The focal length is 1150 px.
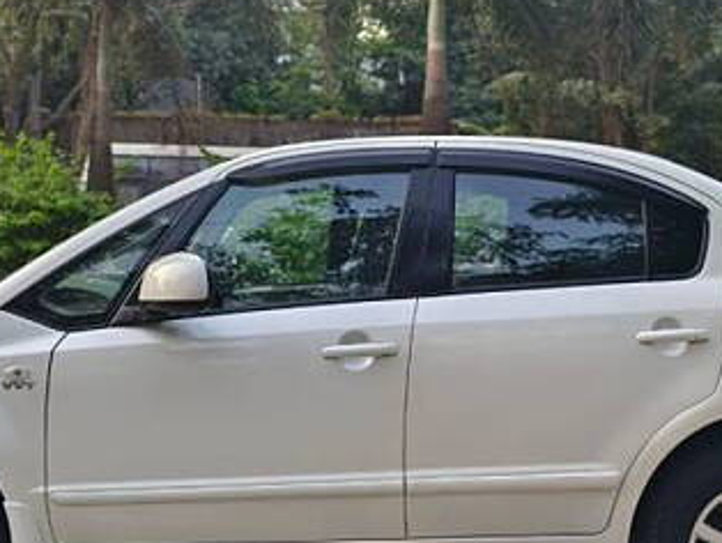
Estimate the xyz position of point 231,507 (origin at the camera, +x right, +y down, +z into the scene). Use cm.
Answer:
(-38, 68, 338)

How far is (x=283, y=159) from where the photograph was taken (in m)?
3.72

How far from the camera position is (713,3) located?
16391 millimetres

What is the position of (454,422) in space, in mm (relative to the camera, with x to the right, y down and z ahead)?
(272, 438, 3418)

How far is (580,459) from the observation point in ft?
11.3

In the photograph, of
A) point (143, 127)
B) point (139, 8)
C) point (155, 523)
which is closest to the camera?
point (155, 523)

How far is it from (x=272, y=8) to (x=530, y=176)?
15.3m

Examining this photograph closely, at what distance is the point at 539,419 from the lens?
135 inches

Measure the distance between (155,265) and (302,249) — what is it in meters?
0.51

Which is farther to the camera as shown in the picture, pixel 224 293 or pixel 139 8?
pixel 139 8

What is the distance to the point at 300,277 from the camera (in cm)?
355

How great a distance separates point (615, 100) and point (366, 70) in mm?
10303

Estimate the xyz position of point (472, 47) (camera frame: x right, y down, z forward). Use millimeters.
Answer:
(2600, -5232, 26660)

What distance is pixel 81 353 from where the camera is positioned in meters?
3.37

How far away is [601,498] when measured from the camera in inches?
136

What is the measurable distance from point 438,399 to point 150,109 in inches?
970

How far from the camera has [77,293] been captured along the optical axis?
138 inches

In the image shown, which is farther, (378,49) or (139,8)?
(378,49)

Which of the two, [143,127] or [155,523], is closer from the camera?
[155,523]

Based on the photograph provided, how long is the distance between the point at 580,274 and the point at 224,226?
1.12 m

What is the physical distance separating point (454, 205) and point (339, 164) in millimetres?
392

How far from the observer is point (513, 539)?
347 centimetres

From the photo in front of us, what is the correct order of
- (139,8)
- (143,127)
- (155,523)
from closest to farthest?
(155,523) < (139,8) < (143,127)
